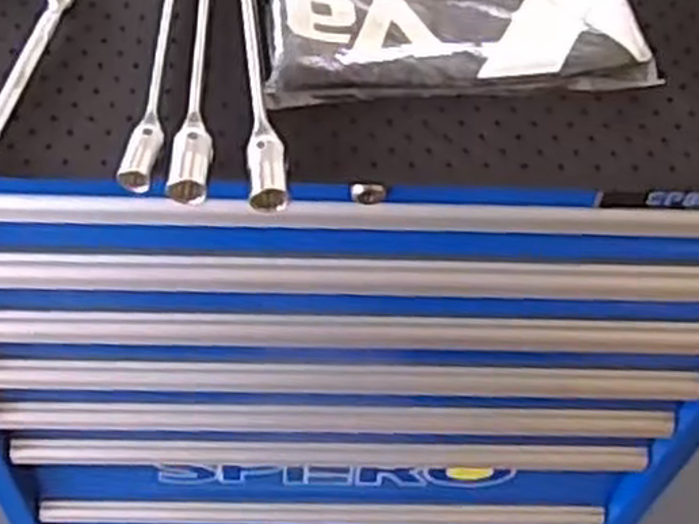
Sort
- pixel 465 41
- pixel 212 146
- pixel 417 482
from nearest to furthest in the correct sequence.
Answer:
pixel 212 146 → pixel 465 41 → pixel 417 482

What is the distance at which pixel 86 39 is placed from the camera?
2.089ft

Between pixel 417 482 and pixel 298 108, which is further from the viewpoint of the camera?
pixel 417 482

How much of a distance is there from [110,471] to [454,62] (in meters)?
0.649

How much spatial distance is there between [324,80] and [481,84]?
0.326ft

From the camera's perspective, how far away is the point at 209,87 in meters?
0.619

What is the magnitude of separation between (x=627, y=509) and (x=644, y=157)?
0.599 metres

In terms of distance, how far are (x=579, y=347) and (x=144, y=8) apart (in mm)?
476

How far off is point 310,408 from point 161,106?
0.460m

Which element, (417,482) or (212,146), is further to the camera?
(417,482)

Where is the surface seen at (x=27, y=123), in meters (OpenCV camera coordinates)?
(-0.192, -0.083, 0.595)

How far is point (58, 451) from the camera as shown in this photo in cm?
97.4

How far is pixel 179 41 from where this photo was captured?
629 mm

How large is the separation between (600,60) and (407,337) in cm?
35.8

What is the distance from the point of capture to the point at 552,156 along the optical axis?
1.995ft

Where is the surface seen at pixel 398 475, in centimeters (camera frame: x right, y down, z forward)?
(5.0, 21.6, 105.8)

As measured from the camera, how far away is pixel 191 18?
2.102ft

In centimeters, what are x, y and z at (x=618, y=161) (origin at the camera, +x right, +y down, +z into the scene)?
(16.1, -6.1, 60.9)

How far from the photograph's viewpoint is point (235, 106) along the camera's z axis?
0.613 m

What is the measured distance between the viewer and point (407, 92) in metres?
0.619

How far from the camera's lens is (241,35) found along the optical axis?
0.624m

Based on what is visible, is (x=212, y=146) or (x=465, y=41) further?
(x=465, y=41)

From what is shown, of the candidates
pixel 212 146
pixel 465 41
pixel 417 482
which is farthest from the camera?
pixel 417 482
